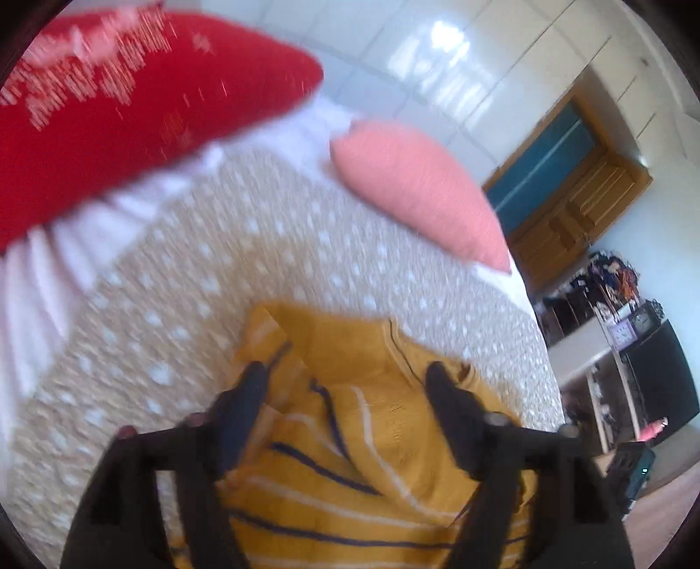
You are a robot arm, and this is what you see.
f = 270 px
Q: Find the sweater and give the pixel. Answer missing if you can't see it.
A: <350, 446>
